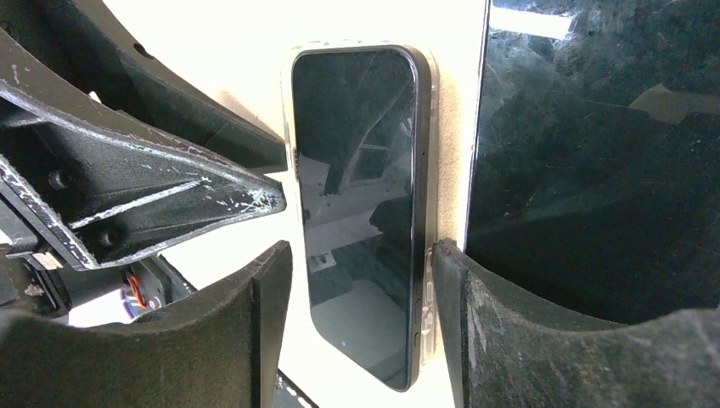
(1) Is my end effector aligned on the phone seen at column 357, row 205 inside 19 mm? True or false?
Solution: True.
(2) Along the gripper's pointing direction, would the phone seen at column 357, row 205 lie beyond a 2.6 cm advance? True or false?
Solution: False.
